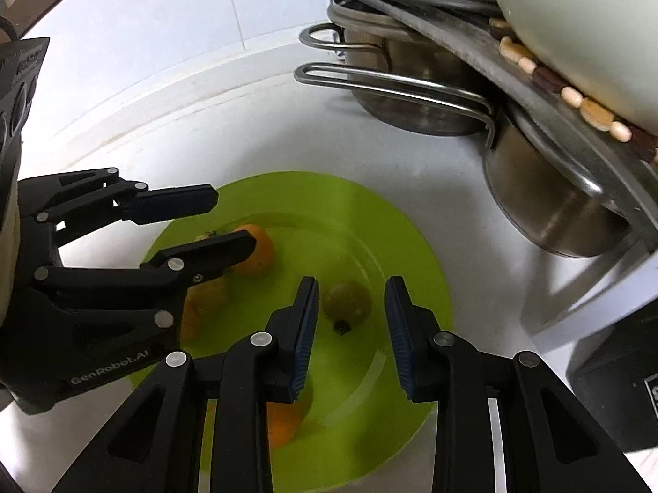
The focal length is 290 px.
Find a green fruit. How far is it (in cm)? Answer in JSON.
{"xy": [346, 304], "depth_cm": 14.9}
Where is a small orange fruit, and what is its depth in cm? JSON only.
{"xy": [260, 261], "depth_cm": 17.2}
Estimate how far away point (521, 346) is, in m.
0.147
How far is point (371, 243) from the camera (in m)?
0.187
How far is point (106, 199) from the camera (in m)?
0.108
